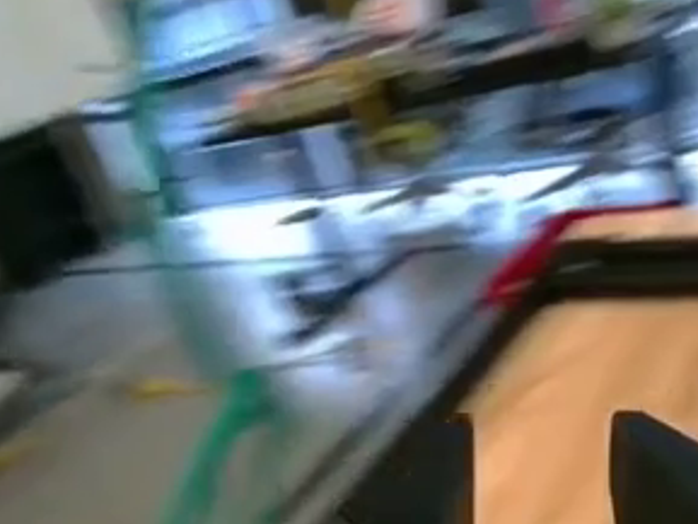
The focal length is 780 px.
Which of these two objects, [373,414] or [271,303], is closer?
[373,414]

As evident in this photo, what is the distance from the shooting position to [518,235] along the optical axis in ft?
10.55

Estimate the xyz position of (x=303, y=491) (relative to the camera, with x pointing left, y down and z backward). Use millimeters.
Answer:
(117, 599, -2036)

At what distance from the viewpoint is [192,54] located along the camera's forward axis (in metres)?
4.15

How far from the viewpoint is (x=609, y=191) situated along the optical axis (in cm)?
314.6

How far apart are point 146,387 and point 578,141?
192.5 cm

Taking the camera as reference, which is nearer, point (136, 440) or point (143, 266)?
point (136, 440)

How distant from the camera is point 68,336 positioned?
13.001 ft

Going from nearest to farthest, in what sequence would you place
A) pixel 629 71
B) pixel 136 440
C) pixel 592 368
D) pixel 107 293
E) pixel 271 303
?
pixel 592 368 < pixel 629 71 < pixel 136 440 < pixel 271 303 < pixel 107 293

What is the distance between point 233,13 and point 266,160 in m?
0.92

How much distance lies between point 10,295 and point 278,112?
8.222ft

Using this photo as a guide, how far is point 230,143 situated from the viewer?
275.4 centimetres

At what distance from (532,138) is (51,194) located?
263.7 centimetres

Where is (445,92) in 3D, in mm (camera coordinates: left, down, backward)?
(-267, -455, -2142)

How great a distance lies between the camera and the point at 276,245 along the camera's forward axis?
4.06 meters

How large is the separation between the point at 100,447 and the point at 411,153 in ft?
5.98

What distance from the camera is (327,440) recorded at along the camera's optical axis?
88.23 inches

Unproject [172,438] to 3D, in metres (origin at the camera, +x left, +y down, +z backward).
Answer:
(0.565, 0.576, -2.602)

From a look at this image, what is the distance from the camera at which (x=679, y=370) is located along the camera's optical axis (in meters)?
0.49

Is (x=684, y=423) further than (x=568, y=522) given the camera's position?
Yes

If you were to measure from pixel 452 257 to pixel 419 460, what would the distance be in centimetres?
323.3

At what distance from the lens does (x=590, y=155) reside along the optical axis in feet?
9.99

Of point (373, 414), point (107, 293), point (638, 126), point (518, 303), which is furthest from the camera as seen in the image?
point (107, 293)
